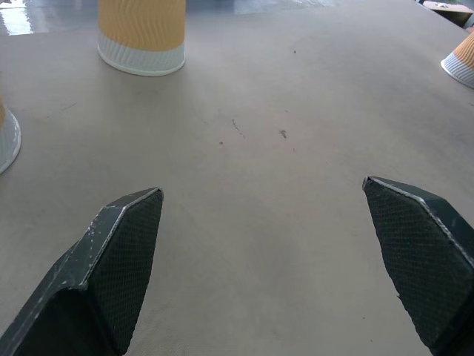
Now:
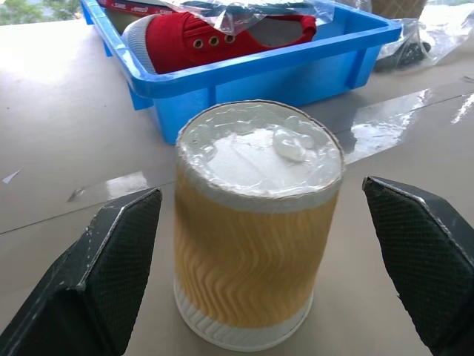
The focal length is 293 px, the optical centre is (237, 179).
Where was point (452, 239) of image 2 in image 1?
on the gripper
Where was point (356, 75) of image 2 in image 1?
out of view
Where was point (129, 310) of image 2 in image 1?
on the gripper
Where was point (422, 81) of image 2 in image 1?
out of view
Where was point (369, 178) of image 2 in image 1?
on the gripper
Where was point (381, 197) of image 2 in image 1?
on the gripper
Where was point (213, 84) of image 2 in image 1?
out of view
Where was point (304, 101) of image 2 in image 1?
out of view
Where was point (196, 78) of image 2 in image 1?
out of view
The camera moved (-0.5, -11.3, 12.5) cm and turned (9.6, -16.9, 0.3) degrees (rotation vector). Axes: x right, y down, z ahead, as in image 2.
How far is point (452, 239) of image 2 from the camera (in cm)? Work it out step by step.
In image 1: it moves with the camera, so can't triangulate
Estimated depth ≈ 6.1 cm
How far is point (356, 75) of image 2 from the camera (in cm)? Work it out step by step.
In image 1: out of view, so can't triangulate
Estimated depth ≈ 27.9 cm
